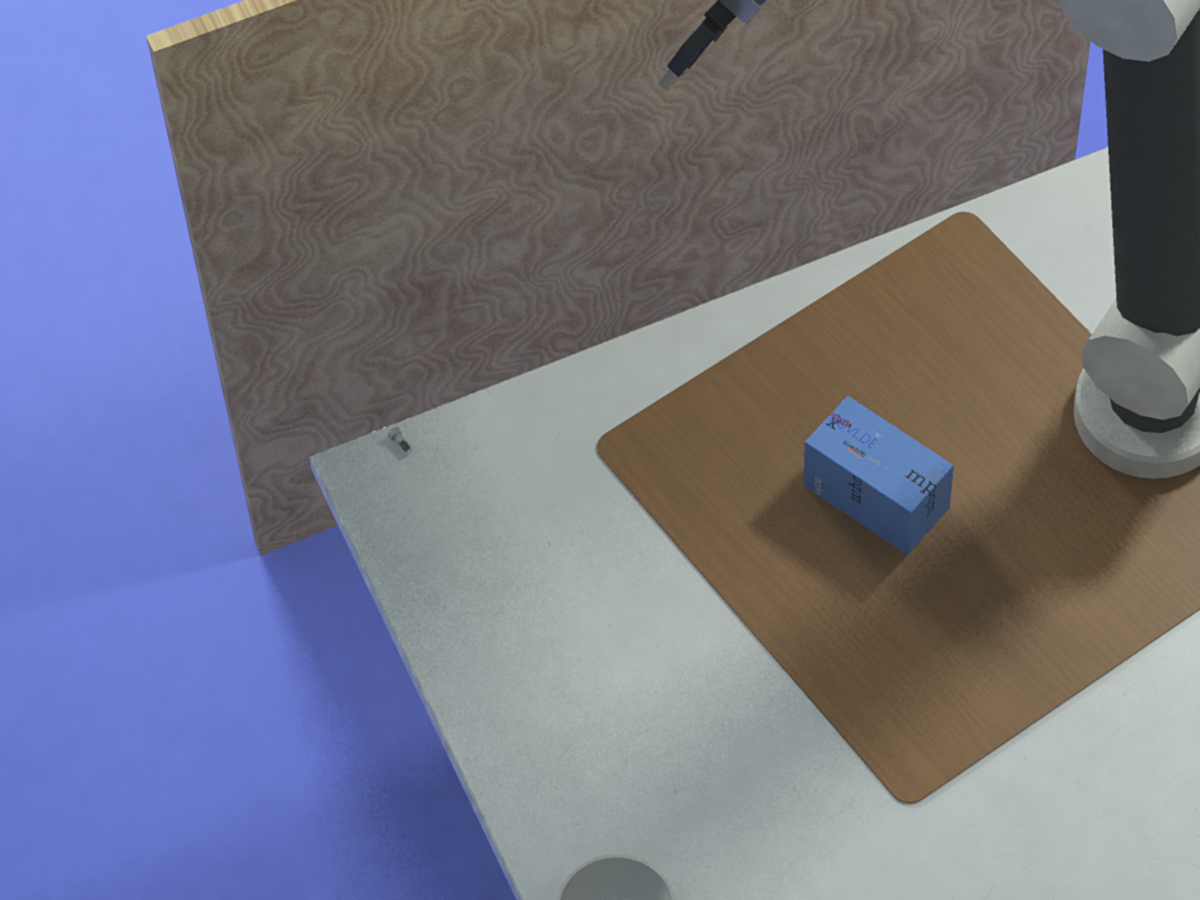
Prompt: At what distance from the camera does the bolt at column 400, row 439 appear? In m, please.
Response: It's roughly 3.43 metres from the lens.

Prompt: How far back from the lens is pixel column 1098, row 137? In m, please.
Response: Looks like 4.36 metres.

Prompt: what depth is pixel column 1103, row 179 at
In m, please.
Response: Around 3.58 metres.

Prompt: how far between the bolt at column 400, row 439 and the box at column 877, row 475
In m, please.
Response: Estimated: 0.45 metres.

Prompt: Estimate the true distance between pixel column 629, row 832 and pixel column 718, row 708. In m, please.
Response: My estimate is 0.14 metres.

